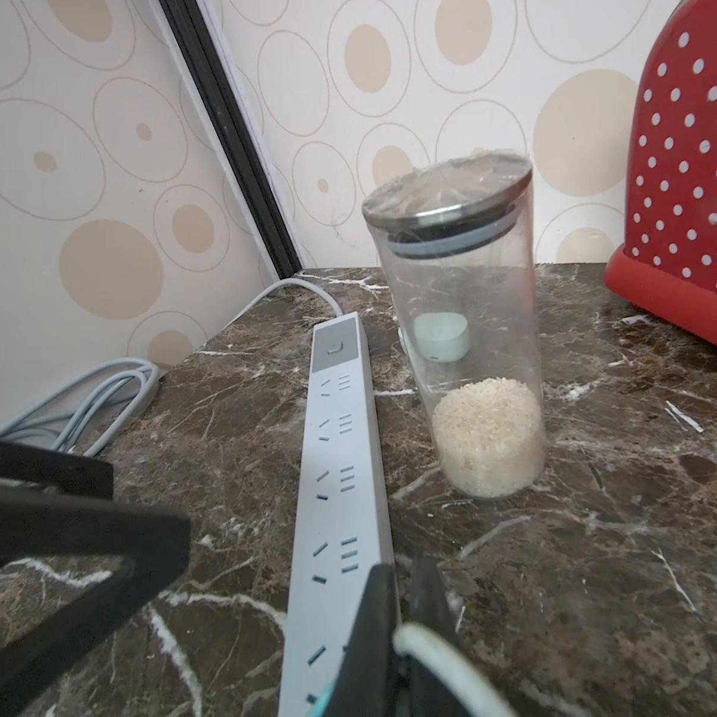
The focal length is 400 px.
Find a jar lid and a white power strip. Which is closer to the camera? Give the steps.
Jar lid: at (462, 187), depth ≈ 14.5 cm
White power strip: at (343, 544), depth ≈ 19.0 cm
Comparison: 14.5 < 19.0
Closer to the camera: jar lid
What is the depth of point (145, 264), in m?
0.489
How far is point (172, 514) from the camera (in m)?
0.106
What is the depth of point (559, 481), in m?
0.221
